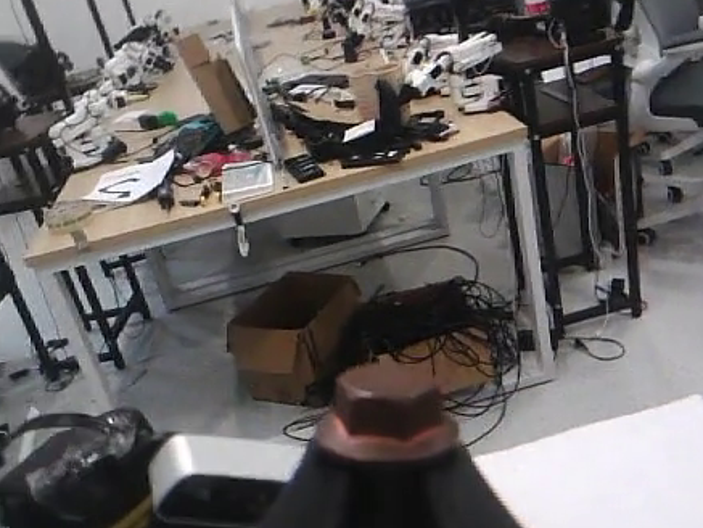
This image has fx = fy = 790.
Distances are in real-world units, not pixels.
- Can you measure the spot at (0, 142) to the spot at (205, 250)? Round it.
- Roughly 1.2 meters.
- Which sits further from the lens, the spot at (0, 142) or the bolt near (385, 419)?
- The spot at (0, 142) is the farther one.
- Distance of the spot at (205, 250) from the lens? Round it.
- Somewhere near 3.6 meters.
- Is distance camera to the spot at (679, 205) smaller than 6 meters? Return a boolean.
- true
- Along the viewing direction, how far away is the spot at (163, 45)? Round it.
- About 3.6 meters from the camera.
